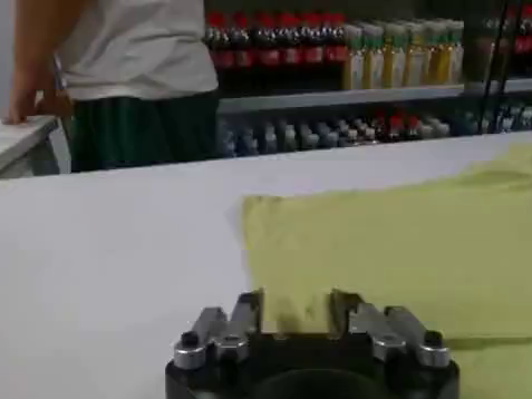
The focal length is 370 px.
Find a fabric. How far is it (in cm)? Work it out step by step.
Position in the image: (134, 133)
Edges: (74, 136), (215, 124)
Size in pixels = sqrt((215 - 74)^2 + (136 - 124)^2) = 142 px
Physical size: about 30.9 cm
Depth = focal length * physical size / size in pixels = 370 * 30.9 / 142 = 80.5 cm
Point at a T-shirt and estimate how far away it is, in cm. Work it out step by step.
Position in the image: (134, 52)
Edges: (59, 50), (205, 48)
Size in pixels = sqrt((205 - 59)^2 + (50 - 48)^2) = 146 px
Physical size: about 28.4 cm
Depth = focal length * physical size / size in pixels = 370 * 28.4 / 146 = 72.0 cm
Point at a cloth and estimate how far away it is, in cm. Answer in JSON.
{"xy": [493, 246], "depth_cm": 30.8}
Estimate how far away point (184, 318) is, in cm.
25.0
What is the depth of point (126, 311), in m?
0.257
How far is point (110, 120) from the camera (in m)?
0.735
